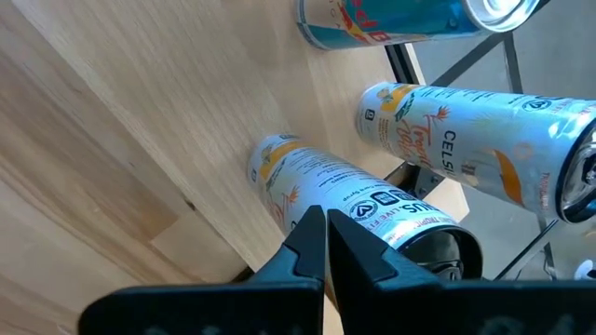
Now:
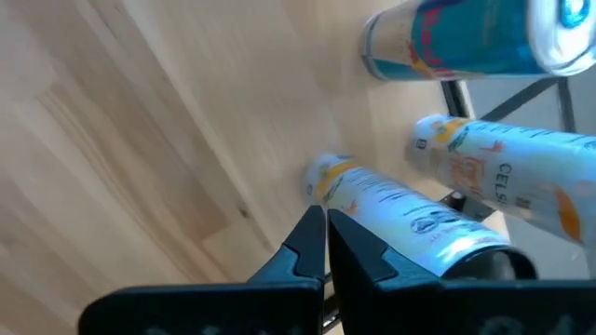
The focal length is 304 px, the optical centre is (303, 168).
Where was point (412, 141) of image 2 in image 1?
[360, 112]
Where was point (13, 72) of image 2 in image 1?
out of view
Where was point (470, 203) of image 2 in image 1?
[424, 171]
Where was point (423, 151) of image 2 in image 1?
[371, 122]
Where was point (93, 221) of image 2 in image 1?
[12, 236]
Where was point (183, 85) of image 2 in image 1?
[90, 71]
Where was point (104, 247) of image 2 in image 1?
[33, 264]
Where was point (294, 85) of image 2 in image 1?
[225, 61]
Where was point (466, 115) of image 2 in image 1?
[413, 81]
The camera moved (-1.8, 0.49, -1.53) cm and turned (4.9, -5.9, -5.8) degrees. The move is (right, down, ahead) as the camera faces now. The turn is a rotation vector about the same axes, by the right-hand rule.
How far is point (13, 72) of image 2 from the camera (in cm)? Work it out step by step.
Match in image 1: out of view, so can't triangulate
Depth by eye ≈ 21.2 cm
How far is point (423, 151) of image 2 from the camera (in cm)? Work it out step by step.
Match in image 1: (371, 122)
Lens distortion: small
Without the rotation = (371, 122) rotated by (-4.9, 5.9, 5.8) degrees = (407, 156)
Shift in x = 407 - 423 = -16 px
Pixels from centre = 407 - 303 = 104 px
Depth = (focal length * move right - pixels from centre * move ahead) / shift = (304 * (-1.8) - 104 * (-1.53)) / (-16) = (-547.2 - (-159.12)) / (-16) = -388.08 / (-16) = 24.3 cm
